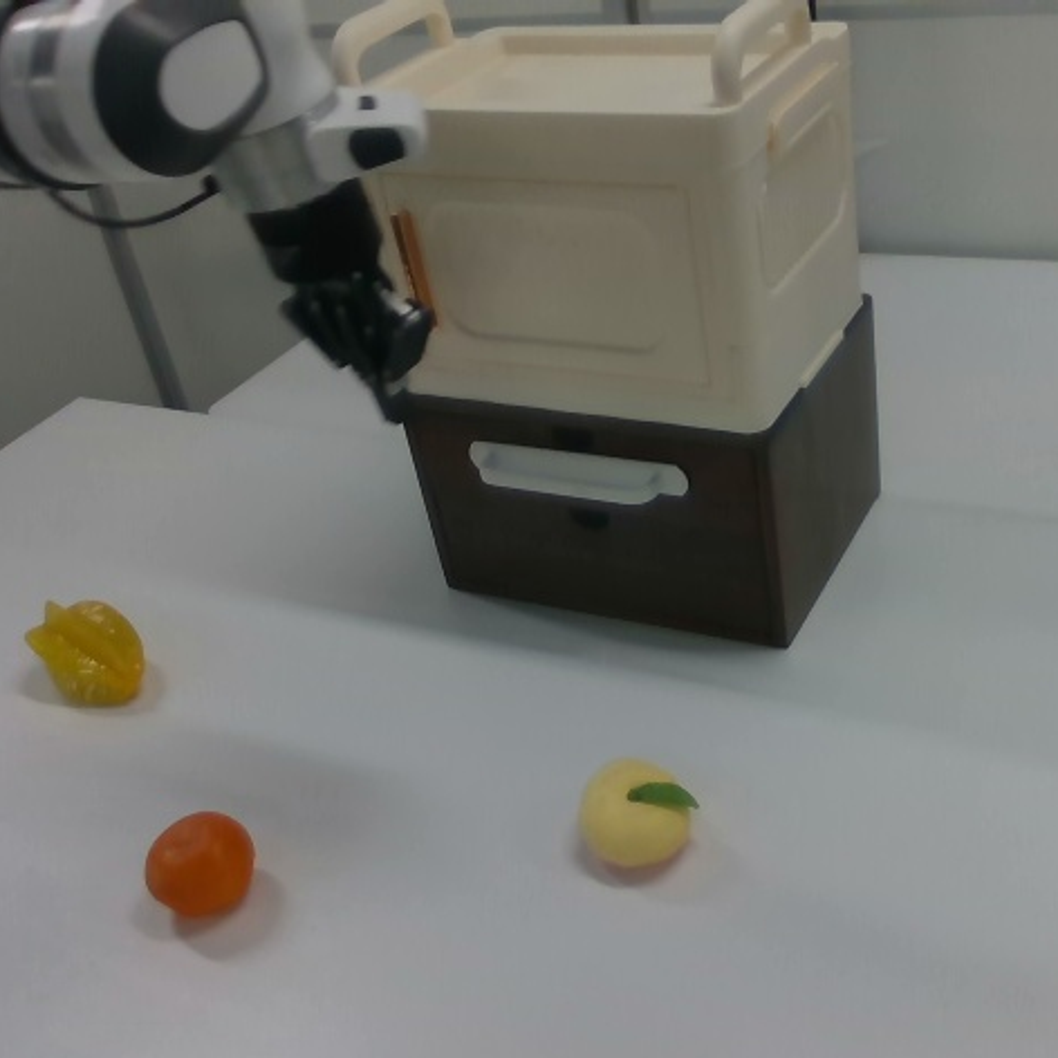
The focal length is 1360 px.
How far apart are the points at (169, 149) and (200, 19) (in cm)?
6.9
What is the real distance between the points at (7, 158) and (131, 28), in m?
0.11
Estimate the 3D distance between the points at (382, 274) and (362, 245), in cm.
2.5
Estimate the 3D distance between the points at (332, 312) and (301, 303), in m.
0.04
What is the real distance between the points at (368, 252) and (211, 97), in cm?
16.2
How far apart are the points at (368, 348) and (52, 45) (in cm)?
27.3
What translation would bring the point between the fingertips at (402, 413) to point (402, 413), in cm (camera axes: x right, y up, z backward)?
0.3, -0.1, 1.6
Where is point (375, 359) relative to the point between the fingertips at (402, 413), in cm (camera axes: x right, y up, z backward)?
-0.9, 3.1, 5.0
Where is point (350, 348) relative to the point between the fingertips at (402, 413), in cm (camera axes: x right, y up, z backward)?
-2.7, 4.0, 4.4
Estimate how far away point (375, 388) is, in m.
0.94
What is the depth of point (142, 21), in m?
0.69
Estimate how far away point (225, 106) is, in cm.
72.4
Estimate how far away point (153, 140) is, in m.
0.70
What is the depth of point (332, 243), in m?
0.84
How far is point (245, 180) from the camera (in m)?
0.81
